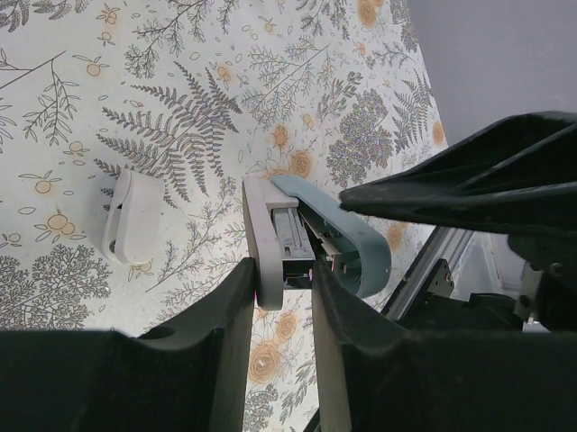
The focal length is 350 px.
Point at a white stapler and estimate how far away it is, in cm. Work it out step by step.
Location: (131, 231)
Endpoints: (124, 263), (145, 175)
Apparent span = √((145 - 124)² + (263 - 175)²) = 90 px
Real span ≈ 6.1 cm
Depth = focal length × real span / apparent span = 350 × 6.1 / 90 = 23.7 cm
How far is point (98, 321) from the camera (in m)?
0.247
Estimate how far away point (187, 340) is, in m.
0.066
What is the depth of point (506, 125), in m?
0.137
